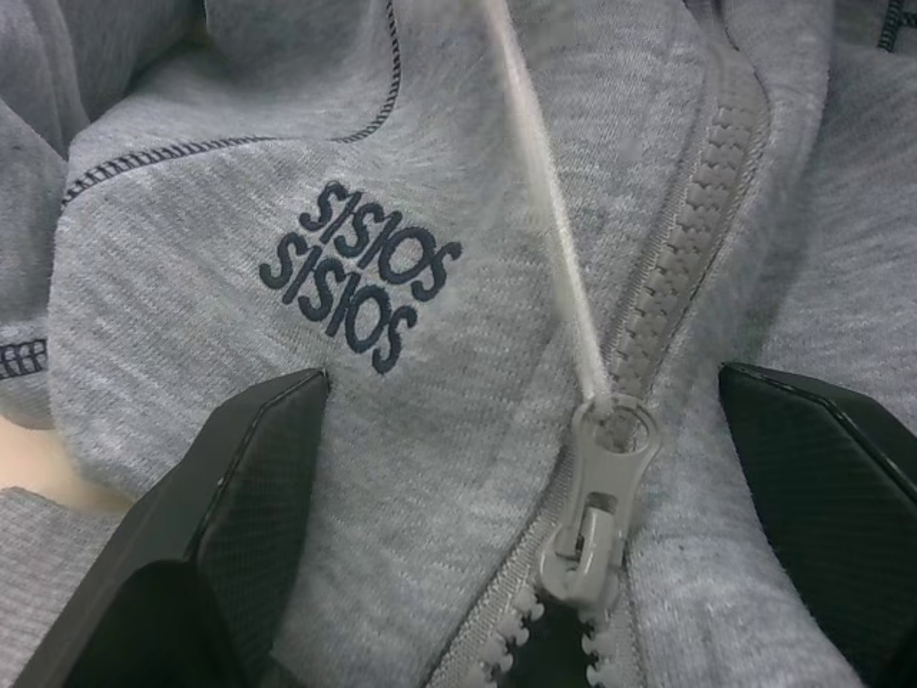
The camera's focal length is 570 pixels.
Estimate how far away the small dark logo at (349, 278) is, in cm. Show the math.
Physical size ≈ 2.4 cm
Opposite edges: (323, 321), (390, 214)
Size in the image = √((390 − 323)² + (321 − 214)²) = 126 px
Distance = focal length × physical size / size in the image = 570 × 2.4 / 126 = 10.9 cm
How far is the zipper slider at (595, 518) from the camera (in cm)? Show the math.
Physical size ≈ 2.9 cm
Opposite edges: (575, 606), (625, 395)
Size in the image = √((625 − 575)² + (606 − 395)²) = 217 px
Distance = focal length × physical size / size in the image = 570 × 2.9 / 217 = 7.6 cm
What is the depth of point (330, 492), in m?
0.09
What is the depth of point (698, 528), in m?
0.08
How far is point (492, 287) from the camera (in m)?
0.09
